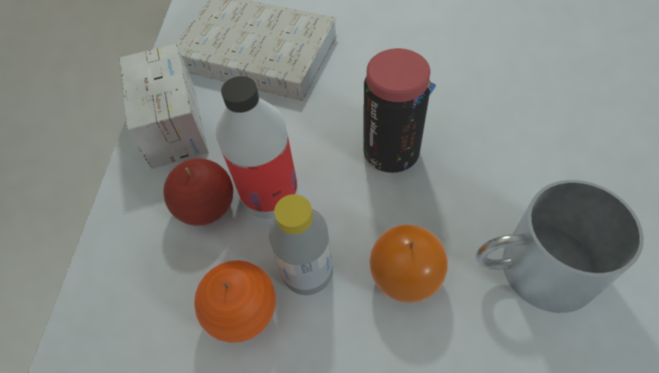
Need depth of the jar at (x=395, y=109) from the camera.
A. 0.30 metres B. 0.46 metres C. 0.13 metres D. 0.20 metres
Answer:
B
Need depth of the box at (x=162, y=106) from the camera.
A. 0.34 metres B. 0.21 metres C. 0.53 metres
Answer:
C
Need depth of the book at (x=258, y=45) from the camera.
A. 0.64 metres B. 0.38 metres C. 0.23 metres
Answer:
A
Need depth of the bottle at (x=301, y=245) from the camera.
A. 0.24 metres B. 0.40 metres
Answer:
B
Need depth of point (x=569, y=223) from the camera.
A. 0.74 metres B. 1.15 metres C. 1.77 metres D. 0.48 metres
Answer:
D
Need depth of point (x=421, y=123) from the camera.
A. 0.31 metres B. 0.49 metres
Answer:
B
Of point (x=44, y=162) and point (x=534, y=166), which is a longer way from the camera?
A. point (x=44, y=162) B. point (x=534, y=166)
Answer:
A
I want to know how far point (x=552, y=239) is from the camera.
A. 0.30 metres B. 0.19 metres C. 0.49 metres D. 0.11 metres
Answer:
C
